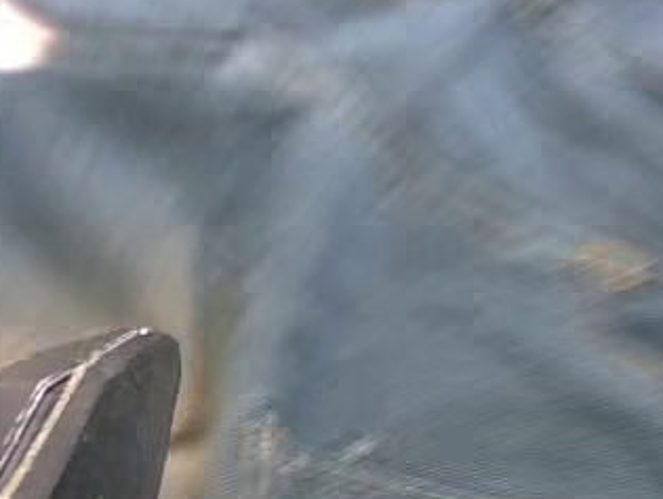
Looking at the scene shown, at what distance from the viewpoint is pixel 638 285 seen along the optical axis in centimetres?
23.0

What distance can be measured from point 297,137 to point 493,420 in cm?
11.2

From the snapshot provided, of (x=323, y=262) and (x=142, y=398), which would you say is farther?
(x=323, y=262)

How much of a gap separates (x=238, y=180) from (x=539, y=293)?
0.097m

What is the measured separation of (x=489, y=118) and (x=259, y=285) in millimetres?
98

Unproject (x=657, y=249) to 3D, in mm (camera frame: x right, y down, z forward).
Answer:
(95, 0, 238)

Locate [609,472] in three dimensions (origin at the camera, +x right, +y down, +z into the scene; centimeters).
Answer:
(6.9, 5.5, 19.8)

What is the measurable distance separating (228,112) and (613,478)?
6.55 inches

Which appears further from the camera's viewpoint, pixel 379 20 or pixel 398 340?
pixel 379 20

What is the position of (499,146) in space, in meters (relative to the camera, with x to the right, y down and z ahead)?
(0.054, -0.033, 0.267)

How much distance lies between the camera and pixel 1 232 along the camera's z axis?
25.0cm

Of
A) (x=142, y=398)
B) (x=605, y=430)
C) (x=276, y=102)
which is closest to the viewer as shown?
(x=142, y=398)

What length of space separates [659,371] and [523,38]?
0.471 ft

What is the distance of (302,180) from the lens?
25.8cm

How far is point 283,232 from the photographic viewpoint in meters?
0.245

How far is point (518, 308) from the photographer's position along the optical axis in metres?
0.230

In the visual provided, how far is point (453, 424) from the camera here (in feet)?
0.690

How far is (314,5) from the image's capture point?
32.4cm

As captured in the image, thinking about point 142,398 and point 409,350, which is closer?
point 142,398

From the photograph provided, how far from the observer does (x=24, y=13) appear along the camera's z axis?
0.333 metres

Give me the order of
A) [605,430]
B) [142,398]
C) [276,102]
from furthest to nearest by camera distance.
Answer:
[276,102] > [605,430] > [142,398]

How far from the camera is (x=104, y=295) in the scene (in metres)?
0.236

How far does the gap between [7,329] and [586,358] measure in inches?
6.17
